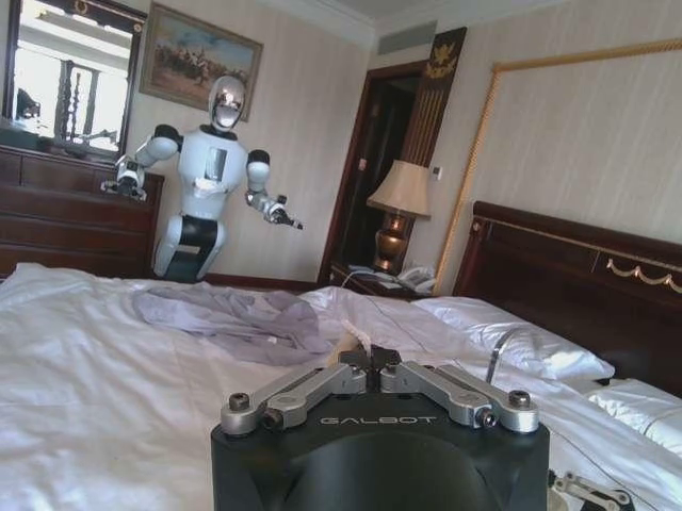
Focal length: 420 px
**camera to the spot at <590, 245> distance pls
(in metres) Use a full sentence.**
From the viewpoint of this photo, the spot at <590, 245> is 1.85 m away.

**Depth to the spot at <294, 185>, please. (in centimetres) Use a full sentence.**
The spot at <294, 185> appears at a camera distance of 376 cm.

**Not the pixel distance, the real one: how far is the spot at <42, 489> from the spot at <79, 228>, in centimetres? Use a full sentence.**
Going straight from the spot at <42, 489> to the spot at <79, 228> covers 249 cm.

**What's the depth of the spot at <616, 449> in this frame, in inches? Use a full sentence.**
Relative to the camera, the spot at <616, 449> sits at a depth of 39 in.

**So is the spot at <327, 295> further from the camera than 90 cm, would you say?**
Yes.

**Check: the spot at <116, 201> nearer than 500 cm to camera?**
Yes.

